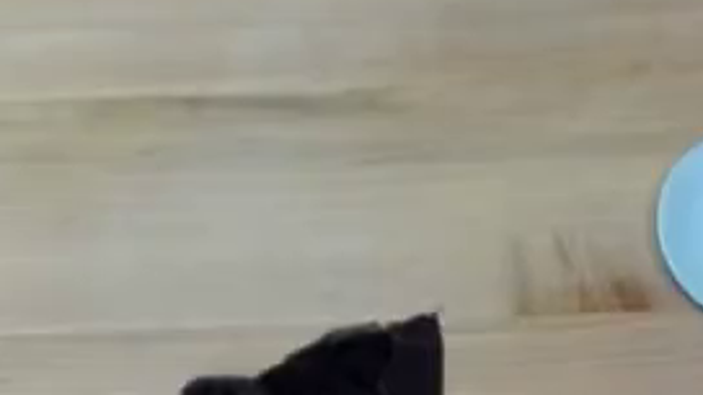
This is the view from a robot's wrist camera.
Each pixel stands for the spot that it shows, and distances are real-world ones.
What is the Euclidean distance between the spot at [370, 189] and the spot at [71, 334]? 17.8 centimeters
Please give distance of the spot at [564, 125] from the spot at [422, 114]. 8.1 centimeters
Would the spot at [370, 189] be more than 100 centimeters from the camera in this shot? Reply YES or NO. NO
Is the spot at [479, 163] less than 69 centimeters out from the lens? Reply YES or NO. YES
